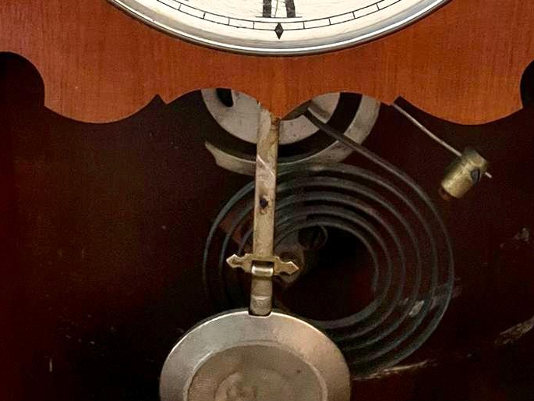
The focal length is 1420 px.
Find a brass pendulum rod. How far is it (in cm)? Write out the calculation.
Location: (264, 220)
Endpoints: (259, 315), (267, 110)
Size in the image = √((267 - 259)² + (315 - 110)²) = 205 px
Physical size ≈ 5.7 cm
Depth = focal length · physical size / size in the image = 1420 · 5.7 / 205 = 39.5 cm
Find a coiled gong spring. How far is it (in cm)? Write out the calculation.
Location: (375, 265)
Endpoints: (225, 205), (450, 295)
Size in the image = √((450 - 225)² + (295 - 205)²) = 242 px
Physical size ≈ 7.5 cm
Depth = focal length · physical size / size in the image = 1420 · 7.5 / 242 = 44.0 cm
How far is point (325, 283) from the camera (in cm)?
45.2
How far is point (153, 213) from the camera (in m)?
0.446
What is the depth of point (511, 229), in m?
0.441
